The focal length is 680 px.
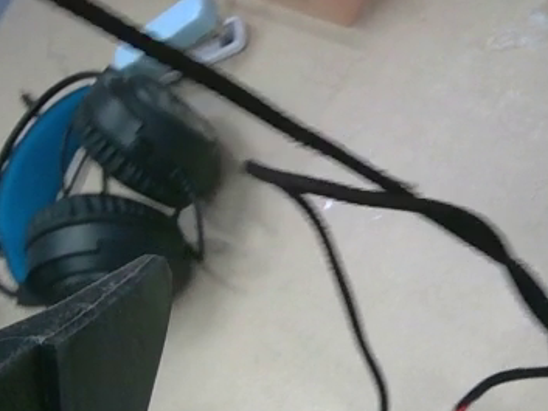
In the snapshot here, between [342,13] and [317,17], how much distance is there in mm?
33

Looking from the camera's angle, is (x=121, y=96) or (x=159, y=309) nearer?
(x=159, y=309)

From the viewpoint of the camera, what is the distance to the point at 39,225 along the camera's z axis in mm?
435

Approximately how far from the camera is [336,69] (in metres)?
0.47

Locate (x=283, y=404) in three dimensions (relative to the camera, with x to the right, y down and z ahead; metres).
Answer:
(0.007, 0.121, 0.416)

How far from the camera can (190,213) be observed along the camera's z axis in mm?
509

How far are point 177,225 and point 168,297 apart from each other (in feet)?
1.02

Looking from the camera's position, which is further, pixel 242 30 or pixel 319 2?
pixel 242 30

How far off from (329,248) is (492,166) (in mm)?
114

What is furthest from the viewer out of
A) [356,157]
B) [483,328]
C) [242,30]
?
[242,30]

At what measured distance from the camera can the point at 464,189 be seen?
0.39 metres

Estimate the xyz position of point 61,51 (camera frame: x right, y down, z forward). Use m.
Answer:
(-0.197, -0.145, 0.666)

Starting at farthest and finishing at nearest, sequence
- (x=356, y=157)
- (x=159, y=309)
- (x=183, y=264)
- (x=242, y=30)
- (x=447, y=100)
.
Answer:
(x=242, y=30), (x=183, y=264), (x=356, y=157), (x=447, y=100), (x=159, y=309)

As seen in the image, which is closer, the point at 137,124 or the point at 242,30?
the point at 137,124

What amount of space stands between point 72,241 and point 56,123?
0.17 m

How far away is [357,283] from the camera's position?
41.0cm

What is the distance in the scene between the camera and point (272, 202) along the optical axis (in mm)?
467

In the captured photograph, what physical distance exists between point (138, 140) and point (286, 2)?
0.529 ft

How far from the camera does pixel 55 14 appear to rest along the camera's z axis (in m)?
0.69

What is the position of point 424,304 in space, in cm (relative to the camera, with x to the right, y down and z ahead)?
(8.7, 5.7, 38.1)

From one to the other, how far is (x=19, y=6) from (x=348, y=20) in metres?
0.42

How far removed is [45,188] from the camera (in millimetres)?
579

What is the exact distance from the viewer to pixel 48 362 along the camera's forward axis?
0.321 feet
